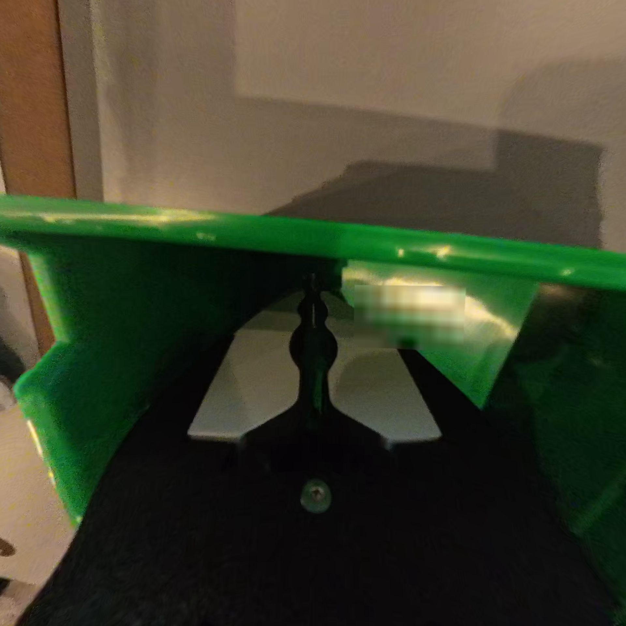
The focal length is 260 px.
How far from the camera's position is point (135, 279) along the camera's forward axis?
0.220ft

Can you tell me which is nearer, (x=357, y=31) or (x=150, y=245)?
(x=150, y=245)

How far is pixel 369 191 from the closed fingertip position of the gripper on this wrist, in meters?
0.059

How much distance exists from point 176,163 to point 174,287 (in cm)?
8.4

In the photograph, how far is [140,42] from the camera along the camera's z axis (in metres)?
0.110

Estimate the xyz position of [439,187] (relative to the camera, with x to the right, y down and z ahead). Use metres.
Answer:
(0.061, -0.060, 0.126)

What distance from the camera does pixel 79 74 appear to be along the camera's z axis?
11.5 centimetres

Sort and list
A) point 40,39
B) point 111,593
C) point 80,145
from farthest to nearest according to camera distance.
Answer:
point 80,145 → point 40,39 → point 111,593

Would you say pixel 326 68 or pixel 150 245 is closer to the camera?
pixel 150 245

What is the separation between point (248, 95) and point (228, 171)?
3.2 cm

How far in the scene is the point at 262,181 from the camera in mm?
129

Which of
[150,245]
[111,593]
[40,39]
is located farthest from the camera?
[40,39]

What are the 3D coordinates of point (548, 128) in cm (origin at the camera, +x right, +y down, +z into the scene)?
(10.3, -8.0, 11.5)

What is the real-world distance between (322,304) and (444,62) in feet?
0.364

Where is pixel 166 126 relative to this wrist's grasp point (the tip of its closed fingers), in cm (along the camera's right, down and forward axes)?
(-6.8, -7.8, -2.2)

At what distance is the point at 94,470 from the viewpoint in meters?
0.066

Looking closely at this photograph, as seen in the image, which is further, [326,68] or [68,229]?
[326,68]

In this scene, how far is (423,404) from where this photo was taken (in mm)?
72

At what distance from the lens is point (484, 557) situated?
0.043 metres

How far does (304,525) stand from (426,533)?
2.1cm

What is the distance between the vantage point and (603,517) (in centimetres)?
12.2

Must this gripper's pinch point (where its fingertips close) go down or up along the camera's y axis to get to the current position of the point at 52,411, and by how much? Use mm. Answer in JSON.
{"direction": "down", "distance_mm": 29}

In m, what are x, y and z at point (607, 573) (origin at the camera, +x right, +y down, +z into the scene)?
(0.134, 0.118, 0.119)

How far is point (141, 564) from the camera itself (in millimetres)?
41

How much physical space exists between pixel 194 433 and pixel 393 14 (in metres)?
0.163

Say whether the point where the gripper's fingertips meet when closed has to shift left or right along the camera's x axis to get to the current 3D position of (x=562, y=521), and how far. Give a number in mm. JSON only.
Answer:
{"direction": "right", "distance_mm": 131}

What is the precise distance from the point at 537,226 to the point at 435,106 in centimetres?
7.7
